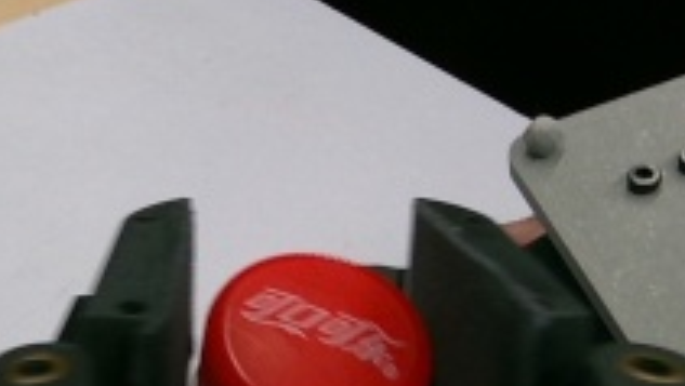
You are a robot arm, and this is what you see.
Estimate, in the real 3D scene, the distance from the spot at pixel (x=358, y=124) to the spot at pixel (x=202, y=283). Tell me briefly.
Around 6.8 in, point to point.
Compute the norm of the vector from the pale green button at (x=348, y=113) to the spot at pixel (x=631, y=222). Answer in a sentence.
I don't see any pale green button in this image.
Kindly provide the distance between the spot at pixel (x=439, y=257) and the spot at pixel (x=170, y=137). Tell me briefly.
Somewhere around 14.2 in.
Tell me how far into the scene the red screw cap at (x=310, y=374) sits, measured from the camera. Tell me briefly.
About 3.5 in.
